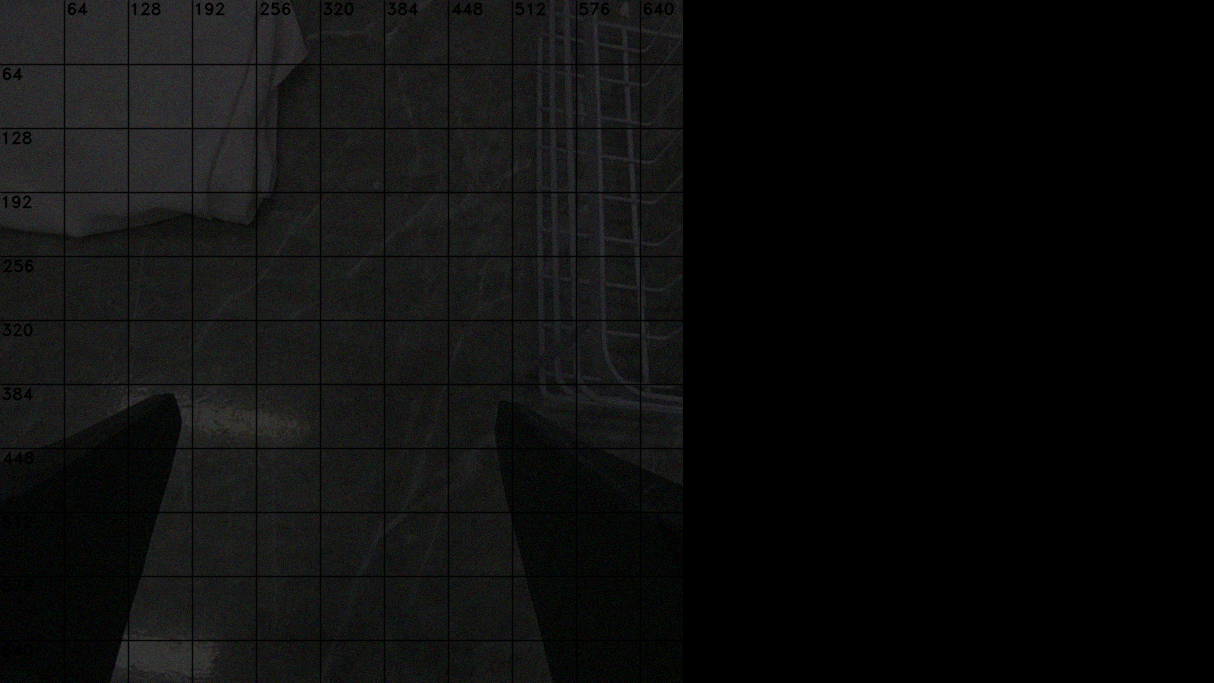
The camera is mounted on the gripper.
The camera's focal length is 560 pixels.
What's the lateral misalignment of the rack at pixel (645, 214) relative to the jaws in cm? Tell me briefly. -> 19.9cm to the right, more or less.
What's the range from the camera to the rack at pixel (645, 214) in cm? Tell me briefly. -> 37.7cm or so.
